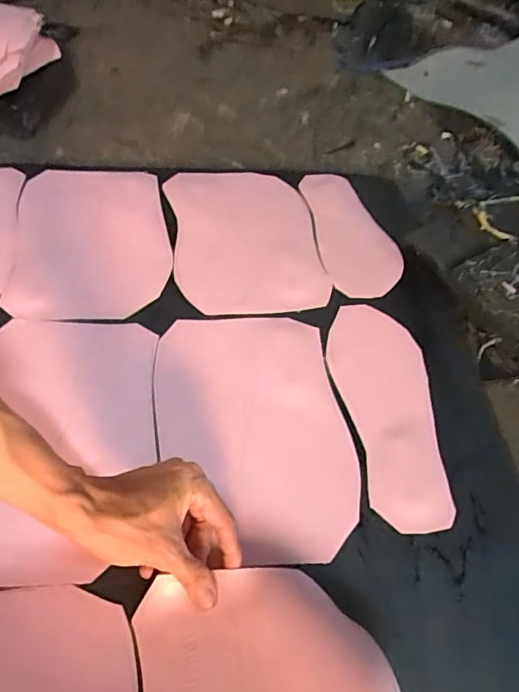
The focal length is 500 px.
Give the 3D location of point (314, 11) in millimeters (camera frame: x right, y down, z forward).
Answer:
(132, -800, 1201)

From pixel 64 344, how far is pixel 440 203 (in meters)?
0.59

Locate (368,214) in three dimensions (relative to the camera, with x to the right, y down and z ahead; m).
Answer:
(0.150, -0.181, 0.691)

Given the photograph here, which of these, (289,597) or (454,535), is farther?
(454,535)

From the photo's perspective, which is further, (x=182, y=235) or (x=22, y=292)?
(x=182, y=235)

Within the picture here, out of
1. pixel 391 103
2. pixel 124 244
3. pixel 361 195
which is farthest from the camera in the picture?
pixel 391 103

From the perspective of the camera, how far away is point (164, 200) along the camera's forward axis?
2.318 feet

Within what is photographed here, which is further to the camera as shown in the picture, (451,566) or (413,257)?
(413,257)

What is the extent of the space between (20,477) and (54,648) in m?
0.16

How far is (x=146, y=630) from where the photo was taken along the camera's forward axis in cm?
39.4

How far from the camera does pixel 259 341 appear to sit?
0.56 metres

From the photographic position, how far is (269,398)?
51.6 cm

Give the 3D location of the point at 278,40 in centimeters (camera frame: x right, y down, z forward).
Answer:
(4.4, -71.8, 118.3)

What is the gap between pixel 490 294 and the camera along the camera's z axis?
59.3cm

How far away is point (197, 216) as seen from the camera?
698 mm

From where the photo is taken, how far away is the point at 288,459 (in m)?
0.49

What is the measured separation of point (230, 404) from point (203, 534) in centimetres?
13.8

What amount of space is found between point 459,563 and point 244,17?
1237mm

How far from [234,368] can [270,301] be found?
0.11 metres

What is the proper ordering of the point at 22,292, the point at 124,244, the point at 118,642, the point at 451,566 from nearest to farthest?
the point at 118,642, the point at 451,566, the point at 22,292, the point at 124,244

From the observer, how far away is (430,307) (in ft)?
2.01

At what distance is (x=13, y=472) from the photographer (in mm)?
321

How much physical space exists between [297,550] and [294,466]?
0.08 m
